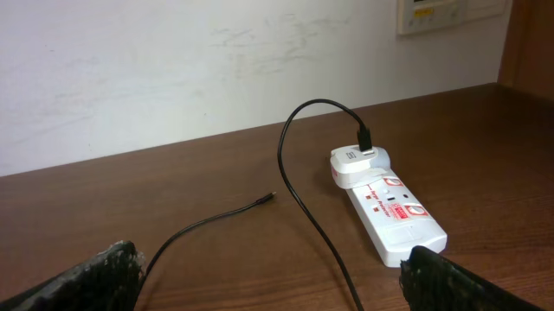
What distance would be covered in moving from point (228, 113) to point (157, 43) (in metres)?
0.190

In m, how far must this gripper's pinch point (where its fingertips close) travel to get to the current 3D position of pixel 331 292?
0.199

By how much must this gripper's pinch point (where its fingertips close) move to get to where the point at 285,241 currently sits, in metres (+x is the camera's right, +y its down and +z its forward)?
(0.013, 0.067, 0.232)

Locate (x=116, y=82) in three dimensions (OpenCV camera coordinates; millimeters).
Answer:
(-316, -144, 557)

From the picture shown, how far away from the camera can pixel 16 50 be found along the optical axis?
513mm

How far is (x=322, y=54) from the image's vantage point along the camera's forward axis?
572mm

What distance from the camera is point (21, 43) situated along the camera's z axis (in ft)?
1.670

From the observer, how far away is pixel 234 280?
0.291 metres

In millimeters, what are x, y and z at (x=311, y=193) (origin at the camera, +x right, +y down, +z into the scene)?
(52, 56, 396)

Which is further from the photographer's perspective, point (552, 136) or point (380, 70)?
point (380, 70)

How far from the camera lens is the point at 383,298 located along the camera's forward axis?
24.9cm

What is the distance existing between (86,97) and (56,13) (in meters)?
0.152

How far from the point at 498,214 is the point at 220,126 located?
0.503m

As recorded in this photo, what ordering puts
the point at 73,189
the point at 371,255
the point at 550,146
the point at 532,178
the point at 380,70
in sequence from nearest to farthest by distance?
the point at 371,255, the point at 532,178, the point at 550,146, the point at 73,189, the point at 380,70

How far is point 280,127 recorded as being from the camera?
0.612 metres

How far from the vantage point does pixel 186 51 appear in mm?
544

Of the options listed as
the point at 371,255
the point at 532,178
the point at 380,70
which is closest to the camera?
the point at 371,255

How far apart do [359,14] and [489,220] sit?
1.396 ft

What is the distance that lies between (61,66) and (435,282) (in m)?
0.675

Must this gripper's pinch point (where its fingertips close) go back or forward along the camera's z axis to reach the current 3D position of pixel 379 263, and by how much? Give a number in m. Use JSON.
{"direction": "forward", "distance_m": 0.186}

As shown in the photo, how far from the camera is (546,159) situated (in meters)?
0.375

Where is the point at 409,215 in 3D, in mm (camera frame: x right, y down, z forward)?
(141, 64, 294)

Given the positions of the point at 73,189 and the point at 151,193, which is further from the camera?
the point at 73,189

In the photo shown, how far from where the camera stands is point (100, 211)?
0.443 meters

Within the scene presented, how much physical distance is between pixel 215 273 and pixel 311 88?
1.410 feet

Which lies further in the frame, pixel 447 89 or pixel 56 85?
pixel 447 89

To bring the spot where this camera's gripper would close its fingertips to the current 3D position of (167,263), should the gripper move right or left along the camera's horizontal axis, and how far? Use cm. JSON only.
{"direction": "left", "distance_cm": 12.5}
